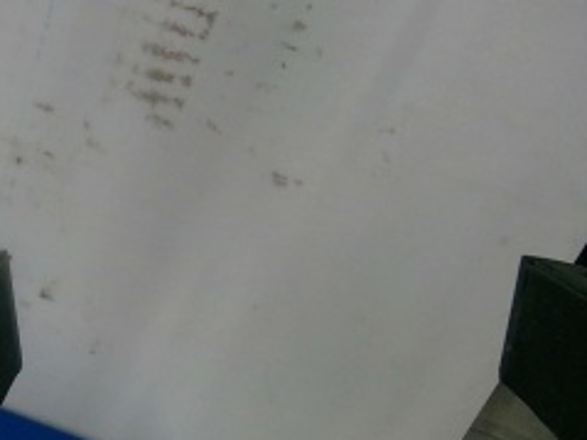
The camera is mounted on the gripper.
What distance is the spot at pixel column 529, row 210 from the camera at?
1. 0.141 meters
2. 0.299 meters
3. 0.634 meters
2.
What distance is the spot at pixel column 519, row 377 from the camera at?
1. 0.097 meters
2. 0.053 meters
1.
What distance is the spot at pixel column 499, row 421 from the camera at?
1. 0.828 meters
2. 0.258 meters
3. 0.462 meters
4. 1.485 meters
3.
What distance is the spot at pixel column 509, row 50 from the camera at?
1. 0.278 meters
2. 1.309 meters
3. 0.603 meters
1.
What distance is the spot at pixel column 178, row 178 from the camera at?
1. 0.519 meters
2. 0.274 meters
2.
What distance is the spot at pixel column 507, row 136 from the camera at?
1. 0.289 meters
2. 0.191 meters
1.
